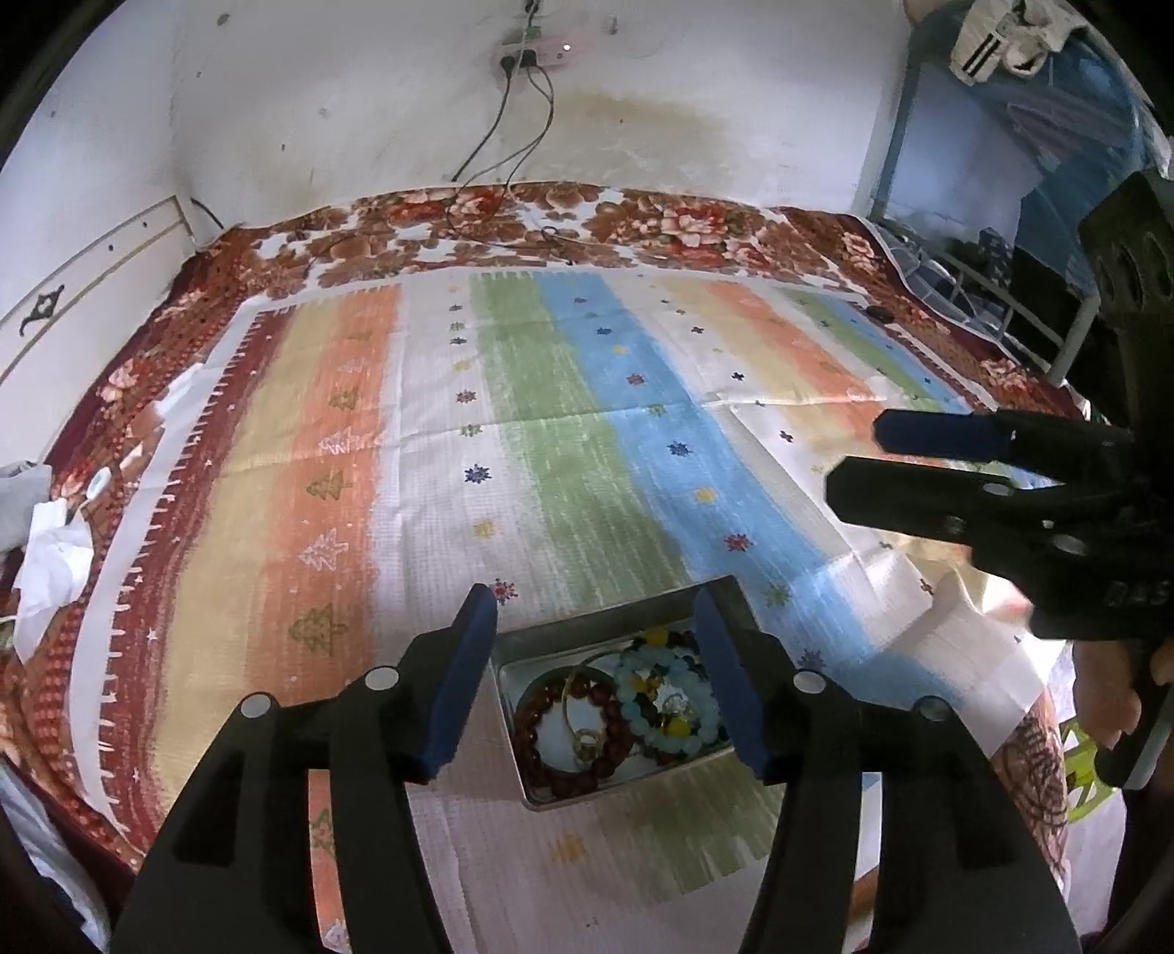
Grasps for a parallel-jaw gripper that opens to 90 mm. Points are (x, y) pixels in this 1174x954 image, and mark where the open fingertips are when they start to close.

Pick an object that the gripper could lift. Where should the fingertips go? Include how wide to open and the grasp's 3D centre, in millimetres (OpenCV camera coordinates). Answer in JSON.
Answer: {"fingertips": [[551, 836], [558, 776]], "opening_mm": 34, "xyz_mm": [-20, 163, 185]}

